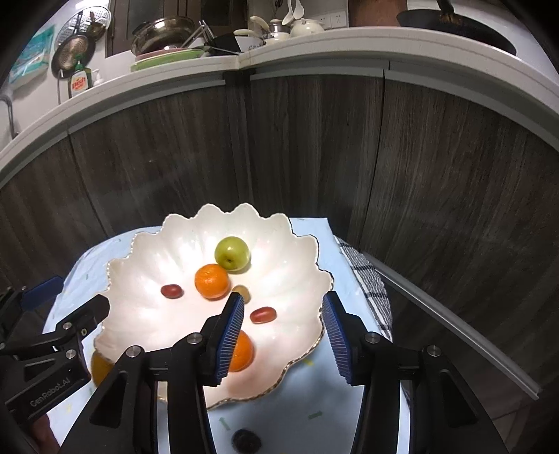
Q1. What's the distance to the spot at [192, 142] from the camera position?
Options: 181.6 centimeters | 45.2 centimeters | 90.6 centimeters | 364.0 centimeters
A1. 45.2 centimeters

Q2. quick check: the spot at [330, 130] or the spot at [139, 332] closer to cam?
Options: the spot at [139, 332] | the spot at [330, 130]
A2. the spot at [139, 332]

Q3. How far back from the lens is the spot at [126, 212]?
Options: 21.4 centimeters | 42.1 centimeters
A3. 42.1 centimeters

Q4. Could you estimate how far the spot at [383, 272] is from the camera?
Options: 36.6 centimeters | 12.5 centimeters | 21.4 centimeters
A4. 36.6 centimeters

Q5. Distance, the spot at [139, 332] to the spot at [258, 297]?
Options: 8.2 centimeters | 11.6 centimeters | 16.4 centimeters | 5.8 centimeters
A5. 16.4 centimeters

